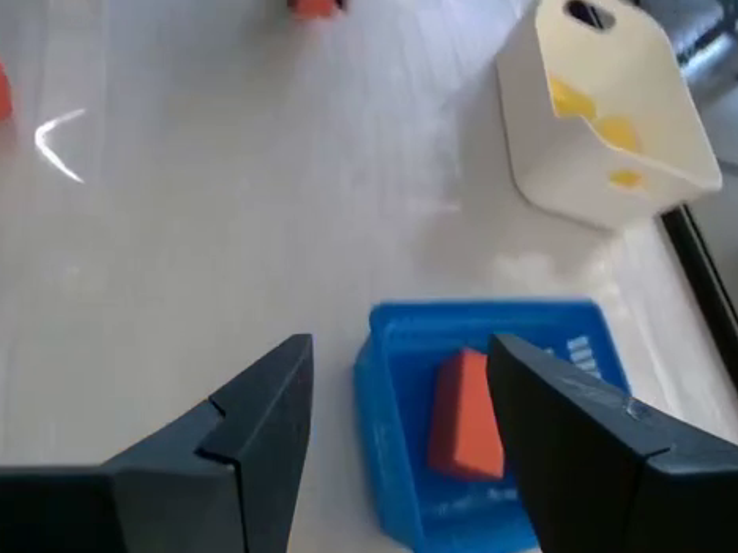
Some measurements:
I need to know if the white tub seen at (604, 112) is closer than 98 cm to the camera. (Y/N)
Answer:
Y
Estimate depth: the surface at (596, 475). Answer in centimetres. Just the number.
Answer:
7
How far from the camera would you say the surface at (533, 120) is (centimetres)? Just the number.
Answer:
39
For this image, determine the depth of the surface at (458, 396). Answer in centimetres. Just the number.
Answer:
27
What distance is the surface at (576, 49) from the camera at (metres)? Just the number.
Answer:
0.47
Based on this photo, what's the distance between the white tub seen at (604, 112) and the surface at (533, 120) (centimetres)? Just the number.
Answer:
14
